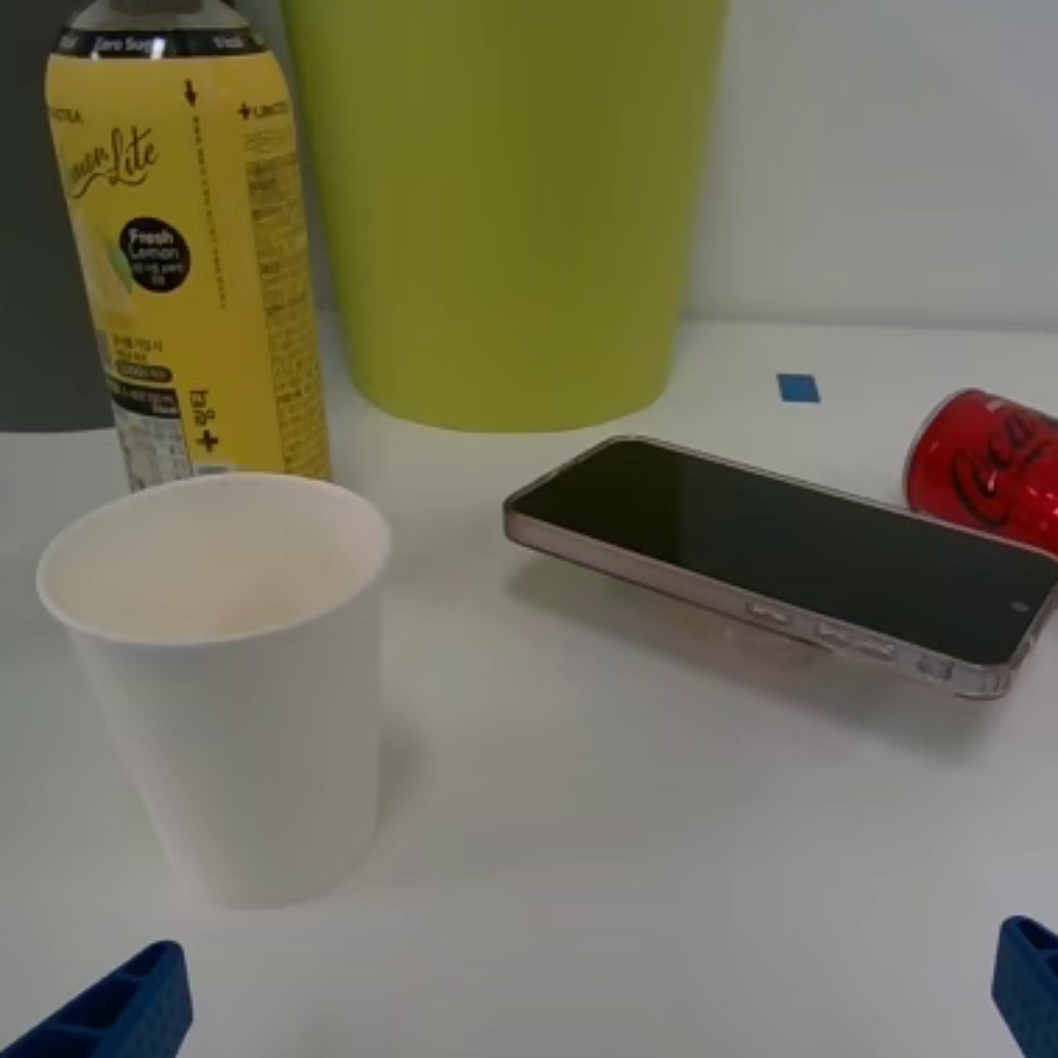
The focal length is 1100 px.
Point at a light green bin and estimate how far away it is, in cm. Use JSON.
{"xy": [503, 115], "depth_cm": 40.8}
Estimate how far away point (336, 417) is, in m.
0.50
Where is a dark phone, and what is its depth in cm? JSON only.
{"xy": [788, 556], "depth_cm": 32.4}
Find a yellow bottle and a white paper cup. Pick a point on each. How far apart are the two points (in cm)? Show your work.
Yellow bottle: pixel (185, 194), depth ≈ 28.2 cm
White paper cup: pixel (219, 688), depth ≈ 20.8 cm
Difference across the image ≈ 13.0 cm
Depth difference = 28.2 - 20.8 = 7.4 cm
Distance = sqrt(difference across the image^2 + depth difference^2) = sqrt(13.0^2 + 7.4^2) = 15.0 cm
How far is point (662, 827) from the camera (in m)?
0.28
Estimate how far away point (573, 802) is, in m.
0.29
